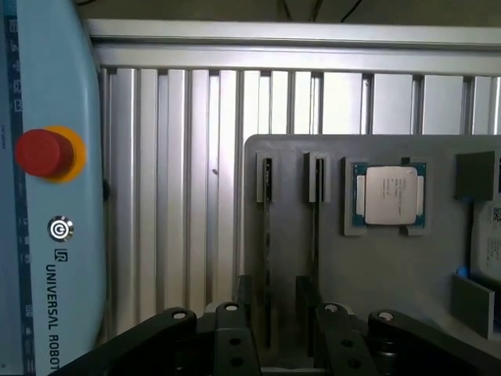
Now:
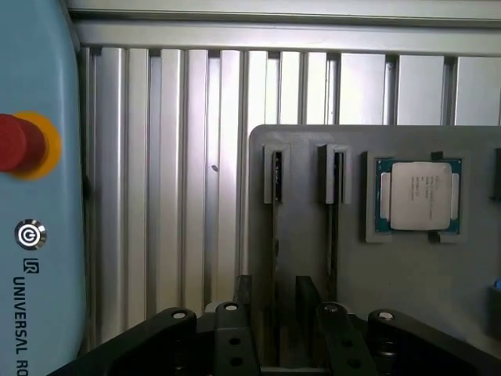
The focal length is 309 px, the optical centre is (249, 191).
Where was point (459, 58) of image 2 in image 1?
[426, 76]
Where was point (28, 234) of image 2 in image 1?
[59, 228]
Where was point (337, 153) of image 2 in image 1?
[317, 160]
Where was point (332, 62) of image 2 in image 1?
[316, 79]
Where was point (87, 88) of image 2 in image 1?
[104, 103]
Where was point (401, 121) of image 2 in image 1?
[376, 129]
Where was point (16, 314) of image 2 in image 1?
[49, 296]
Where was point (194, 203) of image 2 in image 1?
[197, 202]
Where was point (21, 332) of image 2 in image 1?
[53, 311]
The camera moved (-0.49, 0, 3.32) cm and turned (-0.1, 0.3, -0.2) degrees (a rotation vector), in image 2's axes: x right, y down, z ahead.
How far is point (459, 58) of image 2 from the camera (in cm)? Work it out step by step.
Same point in image 1: (426, 76)
Lens distortion: small
Corrected for the turn = (426, 76) rotated by (0.1, -0.3, 0.2) degrees = (424, 76)
Shift in x = 424 − 459 = -35 px
Pixels from centre = 424 − 249 = 175 px
Depth = (focal length × move right − pixels from centre × move ahead) ÷ shift = (309 × (-0.49) − 175 × 3.32) ÷ (-35) = (-151.41 − 581) ÷ (-35) = -732.41 ÷ (-35) = 20.9 cm
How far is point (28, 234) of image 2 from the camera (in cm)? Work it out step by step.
Same point in image 1: (59, 228)
Lens distortion: small
Corrected for the turn = (59, 228) rotated by (0.1, -0.3, 0.2) degrees = (57, 227)
Shift in x = 57 − 28 = 29 px
Pixels from centre = 57 − 249 = -192 px
Depth = (focal length × move right − pixels from centre × move ahead) ÷ shift = (309 × (-0.49) − (-192) × 3.32) ÷ 29 = (-151.41 − (-637.44)) ÷ 29 = 486.03 ÷ 29 = 16.8 cm
